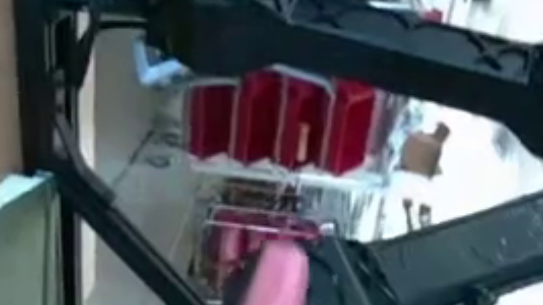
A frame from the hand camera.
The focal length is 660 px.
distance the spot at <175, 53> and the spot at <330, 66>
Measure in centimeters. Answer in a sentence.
In the real scene, the spot at <175, 53> and the spot at <330, 66> are separated by 9.8 cm, point to point.
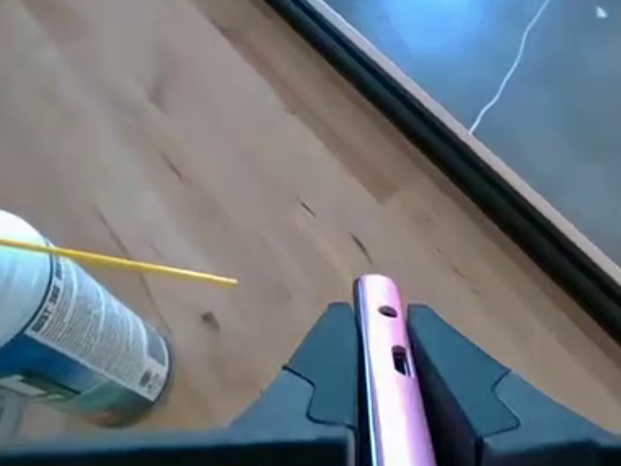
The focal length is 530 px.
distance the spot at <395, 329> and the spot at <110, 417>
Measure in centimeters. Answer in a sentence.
In the real scene, the spot at <395, 329> and the spot at <110, 417> are separated by 27.3 cm, point to point.
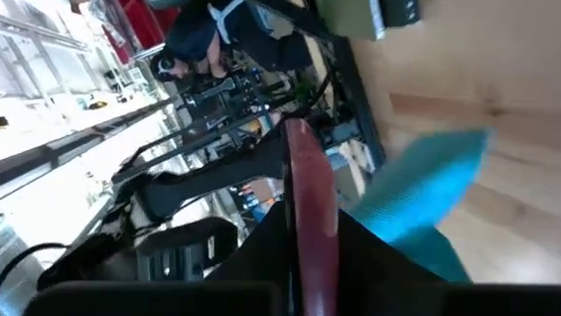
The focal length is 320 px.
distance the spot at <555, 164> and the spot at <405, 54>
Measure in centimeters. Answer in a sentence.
In the real scene, the spot at <555, 164> and the spot at <405, 54> are separated by 17.7 cm, point to point.
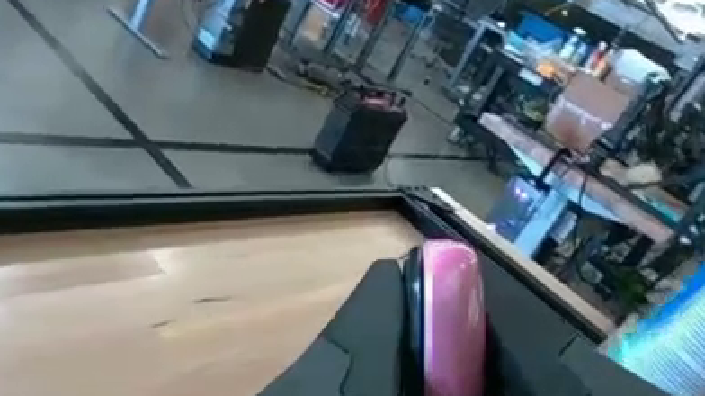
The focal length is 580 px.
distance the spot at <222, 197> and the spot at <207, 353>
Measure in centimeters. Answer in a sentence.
In the real scene, the spot at <222, 197> and the spot at <207, 353> are separated by 18.2 cm, point to point.
